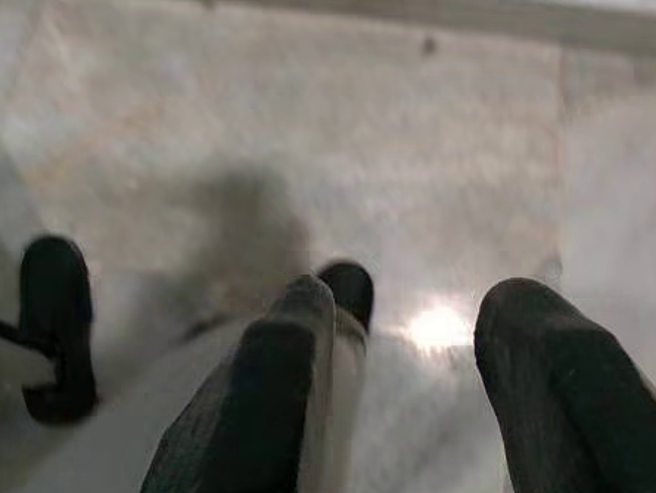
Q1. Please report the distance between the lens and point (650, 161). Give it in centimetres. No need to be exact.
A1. 63

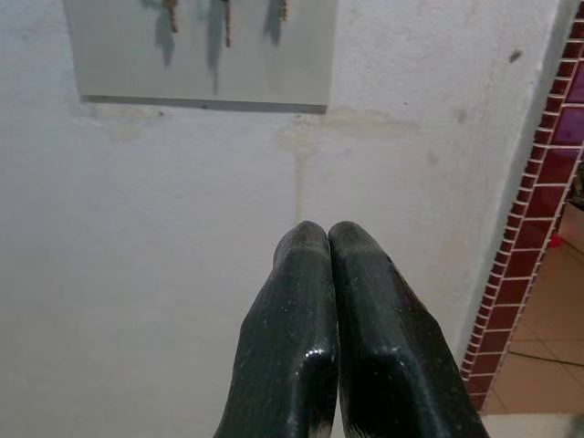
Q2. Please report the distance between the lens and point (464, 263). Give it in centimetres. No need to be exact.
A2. 59

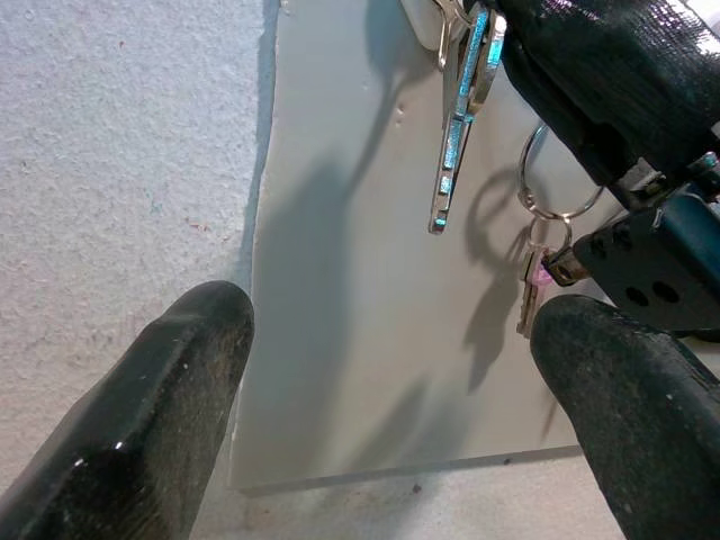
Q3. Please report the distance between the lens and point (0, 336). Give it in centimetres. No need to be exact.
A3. 14

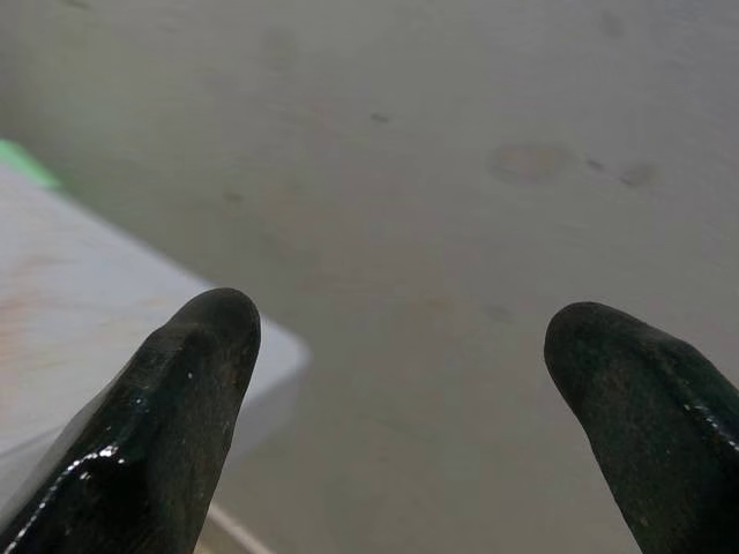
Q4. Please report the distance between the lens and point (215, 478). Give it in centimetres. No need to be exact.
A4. 8

